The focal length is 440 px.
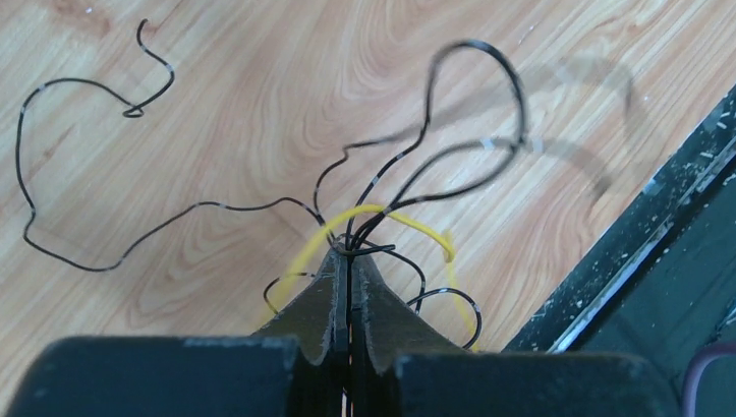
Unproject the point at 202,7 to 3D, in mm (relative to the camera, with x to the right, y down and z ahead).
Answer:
(-81, -98, 209)

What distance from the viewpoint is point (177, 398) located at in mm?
31

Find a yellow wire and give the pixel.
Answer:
(403,223)

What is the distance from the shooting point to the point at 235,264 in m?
0.226

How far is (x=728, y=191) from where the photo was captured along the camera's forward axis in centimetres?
27.8

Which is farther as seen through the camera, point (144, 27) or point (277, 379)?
point (144, 27)

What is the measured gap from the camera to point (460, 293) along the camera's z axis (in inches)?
9.94

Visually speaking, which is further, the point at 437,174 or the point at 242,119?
the point at 437,174

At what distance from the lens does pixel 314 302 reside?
95 mm

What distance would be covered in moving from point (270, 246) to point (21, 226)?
11.8 cm

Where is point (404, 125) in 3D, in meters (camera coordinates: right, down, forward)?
(0.019, -0.044, 0.235)

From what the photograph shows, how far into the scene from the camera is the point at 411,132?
236 mm

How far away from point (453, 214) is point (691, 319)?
173mm

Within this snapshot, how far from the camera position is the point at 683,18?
0.261 m

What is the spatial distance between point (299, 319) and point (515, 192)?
195 mm

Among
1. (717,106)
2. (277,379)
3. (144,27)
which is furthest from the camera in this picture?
(717,106)

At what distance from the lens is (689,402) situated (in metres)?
0.284

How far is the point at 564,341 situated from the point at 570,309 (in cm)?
2.0
